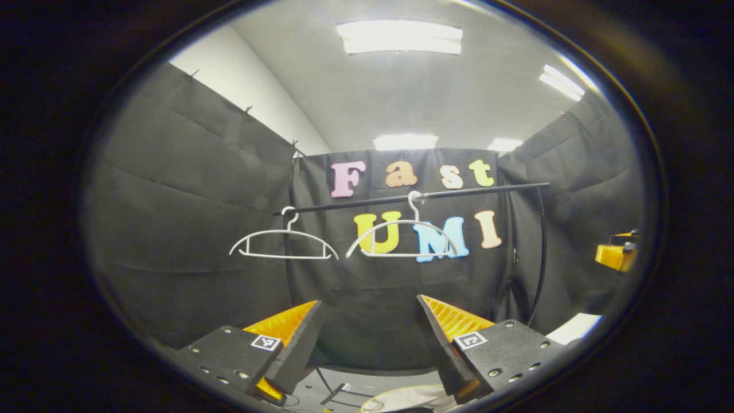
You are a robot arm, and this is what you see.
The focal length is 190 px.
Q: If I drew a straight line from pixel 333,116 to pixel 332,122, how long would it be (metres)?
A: 0.16 m
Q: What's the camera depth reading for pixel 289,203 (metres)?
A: 1.52 m
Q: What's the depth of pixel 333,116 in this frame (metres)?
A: 2.67 m
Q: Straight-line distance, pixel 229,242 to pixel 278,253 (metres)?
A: 0.47 m
